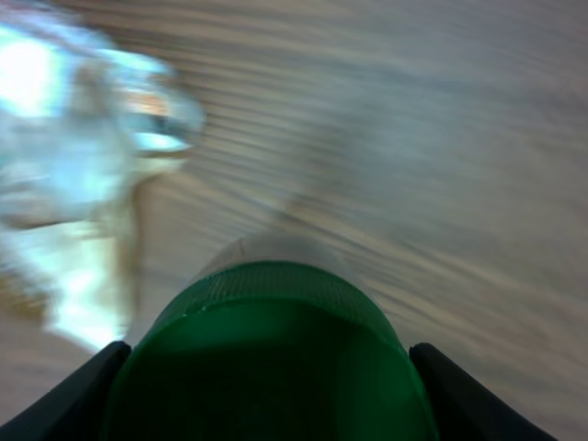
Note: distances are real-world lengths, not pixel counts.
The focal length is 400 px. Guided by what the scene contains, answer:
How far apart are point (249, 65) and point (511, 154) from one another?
0.165m

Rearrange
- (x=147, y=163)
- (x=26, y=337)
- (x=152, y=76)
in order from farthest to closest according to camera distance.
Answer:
(x=26, y=337) → (x=147, y=163) → (x=152, y=76)

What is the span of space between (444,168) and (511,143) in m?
0.040

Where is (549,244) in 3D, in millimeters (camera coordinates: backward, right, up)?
(-242, 154, -14)

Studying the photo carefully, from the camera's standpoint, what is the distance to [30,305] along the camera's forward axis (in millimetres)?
247

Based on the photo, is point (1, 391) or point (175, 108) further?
point (1, 391)

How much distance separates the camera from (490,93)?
0.233m

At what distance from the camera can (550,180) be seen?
0.237 metres

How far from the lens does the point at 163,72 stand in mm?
246

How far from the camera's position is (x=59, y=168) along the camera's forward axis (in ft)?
0.749

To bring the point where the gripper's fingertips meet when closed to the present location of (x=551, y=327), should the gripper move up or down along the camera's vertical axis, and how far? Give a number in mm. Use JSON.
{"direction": "down", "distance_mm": 32}

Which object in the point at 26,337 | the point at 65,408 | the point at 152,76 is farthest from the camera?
the point at 26,337

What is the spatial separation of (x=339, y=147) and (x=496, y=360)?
167mm

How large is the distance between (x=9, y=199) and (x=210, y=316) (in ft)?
0.790

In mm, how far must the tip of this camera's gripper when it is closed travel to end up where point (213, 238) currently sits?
172

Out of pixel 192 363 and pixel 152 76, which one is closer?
pixel 192 363

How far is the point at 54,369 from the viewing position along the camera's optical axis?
281 millimetres

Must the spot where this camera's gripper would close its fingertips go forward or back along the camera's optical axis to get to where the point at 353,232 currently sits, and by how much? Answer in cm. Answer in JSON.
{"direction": "forward", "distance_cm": 15.6}

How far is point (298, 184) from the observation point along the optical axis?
249 mm

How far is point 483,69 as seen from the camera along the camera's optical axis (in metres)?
0.232

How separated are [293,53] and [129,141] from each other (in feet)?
0.372

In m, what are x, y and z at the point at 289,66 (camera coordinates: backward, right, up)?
(-0.240, -0.003, 0.093)

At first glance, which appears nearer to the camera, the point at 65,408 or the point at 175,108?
the point at 65,408

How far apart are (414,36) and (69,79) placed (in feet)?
0.644

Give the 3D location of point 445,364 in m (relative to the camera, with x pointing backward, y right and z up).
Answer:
(-0.079, 0.030, -0.028)

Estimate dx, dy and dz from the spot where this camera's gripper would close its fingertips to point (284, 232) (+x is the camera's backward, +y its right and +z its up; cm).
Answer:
(-15.9, -0.3, 2.7)

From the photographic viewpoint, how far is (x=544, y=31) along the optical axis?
226mm
